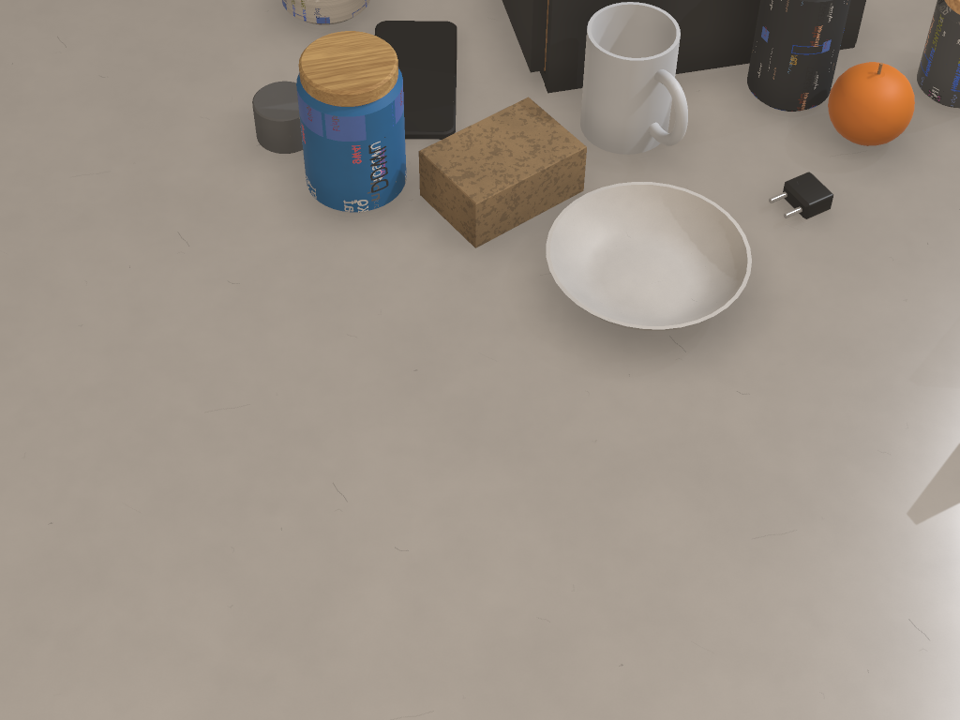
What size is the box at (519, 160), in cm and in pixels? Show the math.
True size ~ 11.9 cm
Opposite edges: (433, 206), (570, 134)
Size in the image = sqrt((570 - 433)**2 + (206 - 134)**2) = 155 px
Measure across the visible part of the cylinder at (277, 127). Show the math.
True size ~ 5.6 cm
Opposite edges: (273, 83), (280, 153)
Size in the image = sqrt((280 - 273)**2 + (153 - 83)**2) = 70 px
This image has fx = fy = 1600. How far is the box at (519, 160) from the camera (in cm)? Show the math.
Depth = focal length * true size / size in the image = 1600 * 11.9 / 155 = 122.8 cm
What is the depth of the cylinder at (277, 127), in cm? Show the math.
Depth = focal length * true size / size in the image = 1600 * 5.6 / 70 = 128.0 cm
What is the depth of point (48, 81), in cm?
134.1
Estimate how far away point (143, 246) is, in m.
1.217
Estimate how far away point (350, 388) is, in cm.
112.8
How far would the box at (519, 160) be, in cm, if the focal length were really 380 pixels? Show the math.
Depth = focal length * true size / size in the image = 380 * 11.9 / 155 = 29.2 cm
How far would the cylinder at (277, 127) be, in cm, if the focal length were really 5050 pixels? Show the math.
Depth = focal length * true size / size in the image = 5050 * 5.6 / 70 = 404.0 cm
